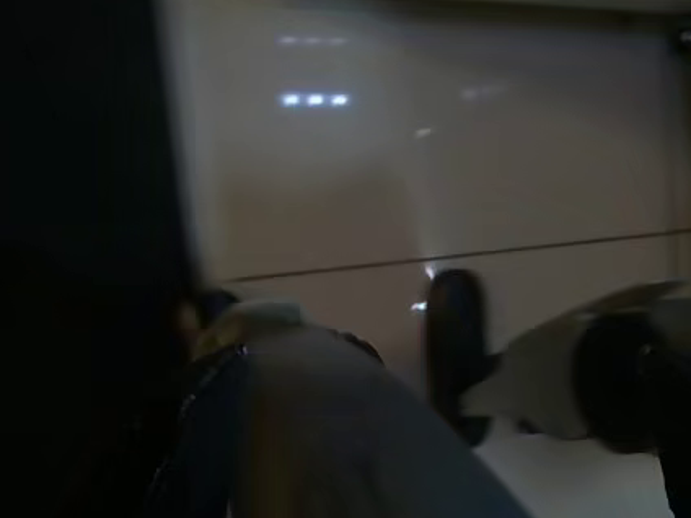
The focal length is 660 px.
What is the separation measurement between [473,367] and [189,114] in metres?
0.366

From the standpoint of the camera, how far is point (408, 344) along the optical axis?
648mm

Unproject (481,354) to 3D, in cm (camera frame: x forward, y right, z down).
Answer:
(66.4, 14.2, 10.0)

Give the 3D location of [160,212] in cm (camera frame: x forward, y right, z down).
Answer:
(58.7, -16.0, -4.0)

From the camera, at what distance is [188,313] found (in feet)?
1.938

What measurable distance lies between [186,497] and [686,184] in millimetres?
801

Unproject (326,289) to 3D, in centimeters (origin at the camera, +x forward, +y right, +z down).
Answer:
(62.9, -1.7, 3.0)

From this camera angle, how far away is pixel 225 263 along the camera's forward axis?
1.991 ft

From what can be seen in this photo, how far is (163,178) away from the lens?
23.13 inches

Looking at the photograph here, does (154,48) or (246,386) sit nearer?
(246,386)

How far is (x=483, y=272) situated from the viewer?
67.2 centimetres

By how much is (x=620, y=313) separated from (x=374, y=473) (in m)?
0.255

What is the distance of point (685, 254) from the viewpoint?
29.31 inches

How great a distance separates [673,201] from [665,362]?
73.4 cm

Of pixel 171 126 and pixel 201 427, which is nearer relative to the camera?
pixel 201 427

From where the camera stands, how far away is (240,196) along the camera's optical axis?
61.0cm

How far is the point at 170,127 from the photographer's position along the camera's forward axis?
1.936 ft

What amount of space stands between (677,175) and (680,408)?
2.463ft

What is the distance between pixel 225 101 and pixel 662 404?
0.559m

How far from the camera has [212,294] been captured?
23.50 inches

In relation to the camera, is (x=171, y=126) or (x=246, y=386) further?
(x=171, y=126)
